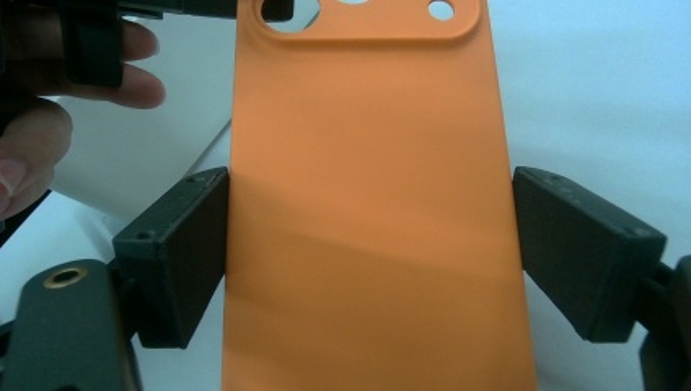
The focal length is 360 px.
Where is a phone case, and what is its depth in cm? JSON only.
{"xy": [375, 295], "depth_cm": 7.9}
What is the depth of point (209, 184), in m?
0.08
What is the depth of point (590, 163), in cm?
13.9
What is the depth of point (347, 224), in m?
0.08
